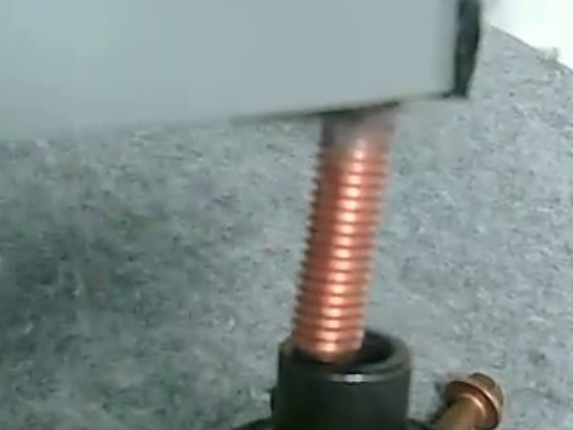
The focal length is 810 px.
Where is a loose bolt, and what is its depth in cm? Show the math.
Position in the image: (467, 400)
Edges: (441, 397), (502, 418)
Span in pixels = √((502 − 441)² + (418 − 397)²) = 65 px
Actual span ≈ 2.1 cm
Depth = focal length × actual span / span in pixels = 810 × 2.1 / 65 = 26.2 cm
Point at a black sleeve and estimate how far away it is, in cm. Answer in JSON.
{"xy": [340, 389], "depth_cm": 10.5}
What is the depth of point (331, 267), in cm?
10.3
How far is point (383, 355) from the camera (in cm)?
11.1
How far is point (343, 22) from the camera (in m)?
0.080
